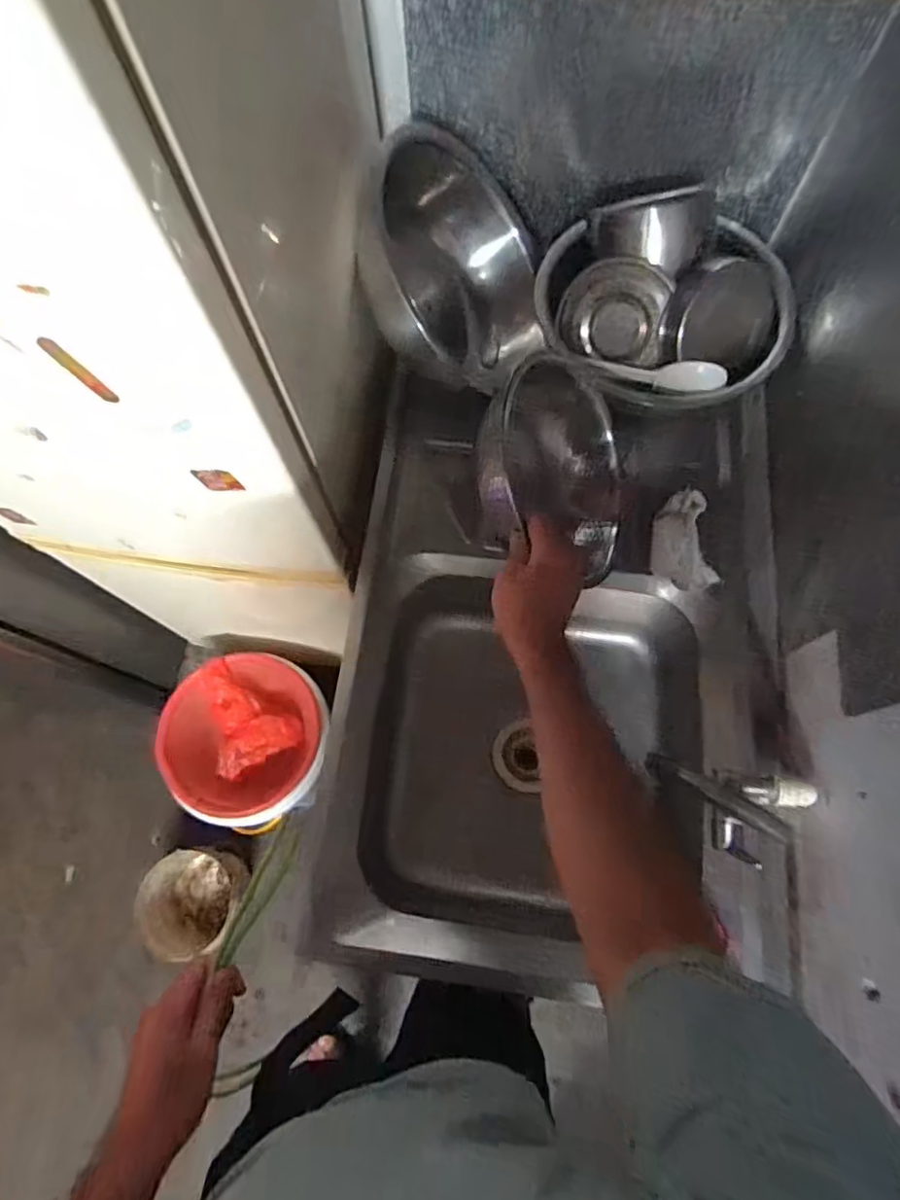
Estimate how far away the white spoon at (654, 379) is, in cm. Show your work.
Edge pixels: (583, 366), (725, 369)
Physical size parallel to the image plane ≈ 18.9 cm
Size in the image = √((725 - 583)² + (369 - 366)²) = 142 px
Focal length ≈ 600 px
Depth = focal length × physical size / size in the image = 600 × 18.9 / 142 = 79.9 cm
